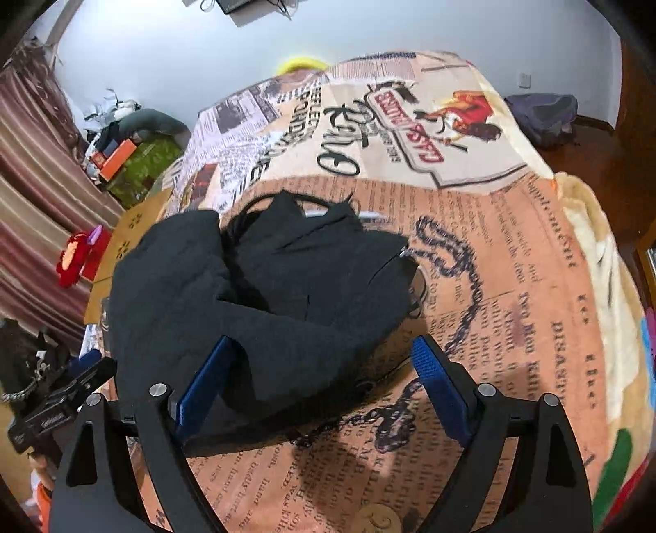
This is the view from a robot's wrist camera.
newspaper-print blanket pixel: (512, 263)
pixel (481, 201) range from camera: 0.222 meters
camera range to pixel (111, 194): 1.245 meters
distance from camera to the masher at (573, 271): Not in this picture
